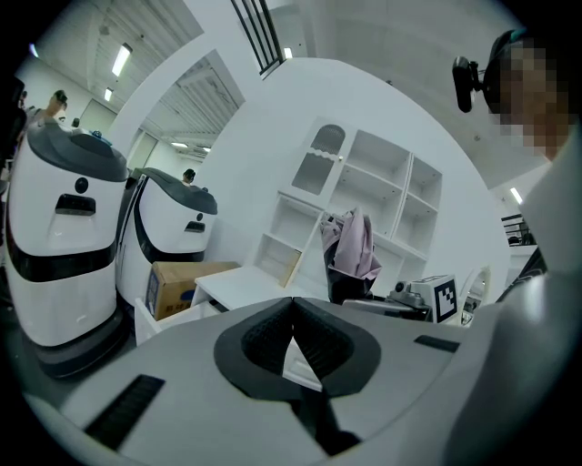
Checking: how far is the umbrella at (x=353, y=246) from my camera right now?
16cm

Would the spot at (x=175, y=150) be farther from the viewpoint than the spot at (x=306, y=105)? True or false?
True

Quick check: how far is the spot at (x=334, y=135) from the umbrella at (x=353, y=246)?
97cm

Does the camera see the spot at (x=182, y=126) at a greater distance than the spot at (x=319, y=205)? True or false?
True

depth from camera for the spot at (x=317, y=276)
98cm

